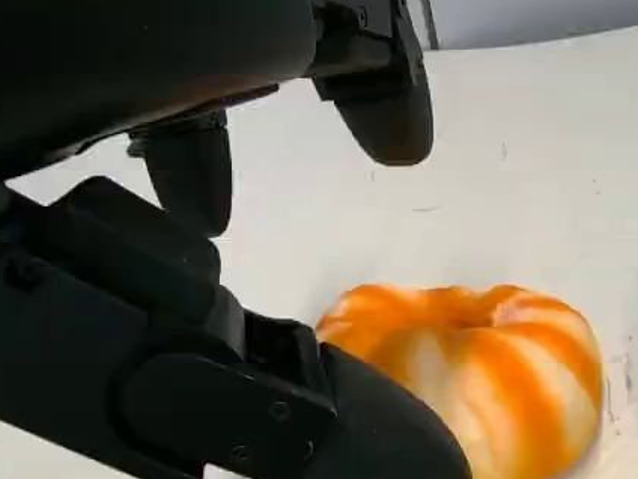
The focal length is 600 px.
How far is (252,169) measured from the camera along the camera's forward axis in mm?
415

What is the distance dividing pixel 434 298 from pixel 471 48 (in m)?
0.30

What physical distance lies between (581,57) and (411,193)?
176 millimetres

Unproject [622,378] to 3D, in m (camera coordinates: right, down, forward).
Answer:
(0.109, 0.050, 0.212)

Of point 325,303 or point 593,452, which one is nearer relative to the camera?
point 593,452

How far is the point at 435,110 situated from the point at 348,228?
130mm

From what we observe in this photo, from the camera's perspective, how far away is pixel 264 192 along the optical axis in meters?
0.39

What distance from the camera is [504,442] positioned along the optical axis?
17.0cm

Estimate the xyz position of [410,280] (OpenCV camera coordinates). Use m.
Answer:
(0.044, 0.020, 0.285)

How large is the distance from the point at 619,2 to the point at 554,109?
11.9 cm

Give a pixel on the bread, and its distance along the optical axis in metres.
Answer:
[474,393], 0.174 metres

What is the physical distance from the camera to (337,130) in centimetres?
42.2

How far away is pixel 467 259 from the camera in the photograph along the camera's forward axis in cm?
28.4

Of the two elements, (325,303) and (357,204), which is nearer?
(325,303)

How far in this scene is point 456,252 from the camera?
291mm

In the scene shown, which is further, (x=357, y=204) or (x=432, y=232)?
(x=357, y=204)

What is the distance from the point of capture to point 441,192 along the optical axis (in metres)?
0.33

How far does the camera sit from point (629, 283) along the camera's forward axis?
0.803 ft
